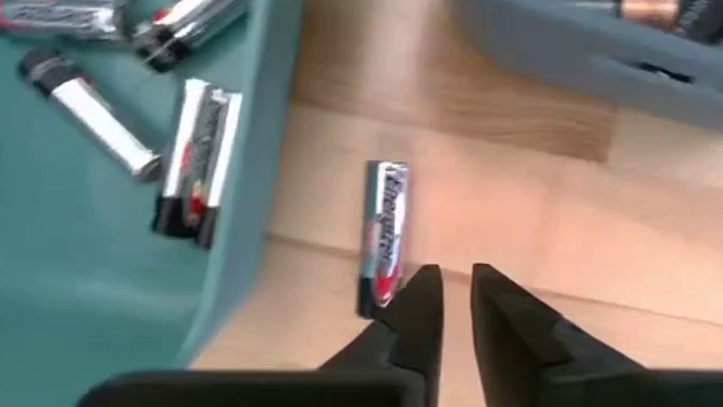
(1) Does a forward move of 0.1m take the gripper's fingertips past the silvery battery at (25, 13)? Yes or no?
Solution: Yes
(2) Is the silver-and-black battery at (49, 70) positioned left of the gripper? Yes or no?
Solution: Yes
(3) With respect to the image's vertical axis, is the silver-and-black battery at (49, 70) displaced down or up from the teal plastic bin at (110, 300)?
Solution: up
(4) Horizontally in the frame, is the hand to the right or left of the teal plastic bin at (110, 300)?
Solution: right
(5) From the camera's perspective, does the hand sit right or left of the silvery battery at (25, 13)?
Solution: right
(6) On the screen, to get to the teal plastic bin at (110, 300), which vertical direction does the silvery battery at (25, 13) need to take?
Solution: down
